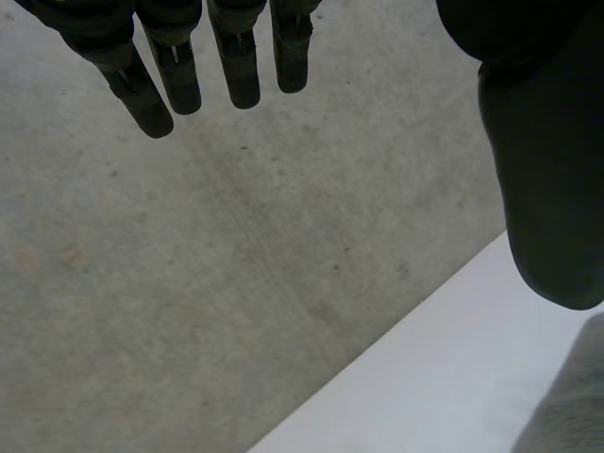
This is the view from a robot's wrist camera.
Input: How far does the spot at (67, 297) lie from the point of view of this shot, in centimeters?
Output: 54.8 cm.
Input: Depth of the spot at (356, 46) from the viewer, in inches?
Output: 30.2 in.
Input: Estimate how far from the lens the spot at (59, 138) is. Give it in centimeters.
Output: 58.0 cm.
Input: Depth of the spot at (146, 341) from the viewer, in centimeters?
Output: 56.8 cm.
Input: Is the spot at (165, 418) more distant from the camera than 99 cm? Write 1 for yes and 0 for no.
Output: 0
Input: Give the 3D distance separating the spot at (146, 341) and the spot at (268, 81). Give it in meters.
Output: 0.503 m.
